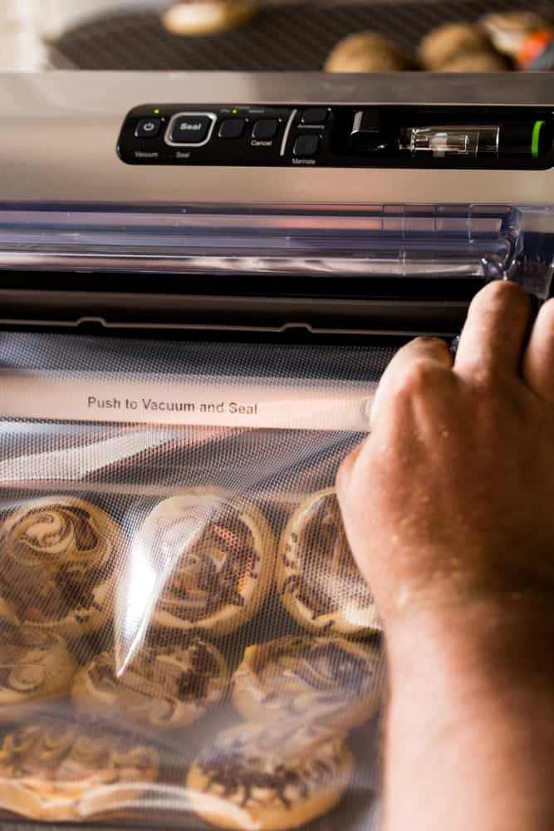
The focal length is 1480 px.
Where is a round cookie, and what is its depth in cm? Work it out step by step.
Location: (154, 685)
Endpoints: (71, 693), (227, 676)
Apparent size = sqrt((227 - 71)^2 + (693 - 676)^2) = 157 px
True size ≈ 7.3 cm
Distance = focal length * true size / apparent size = 1480 * 7.3 / 157 = 68.8 cm
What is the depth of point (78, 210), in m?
0.742
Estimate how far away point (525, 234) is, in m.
0.716
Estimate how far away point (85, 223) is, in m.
0.744
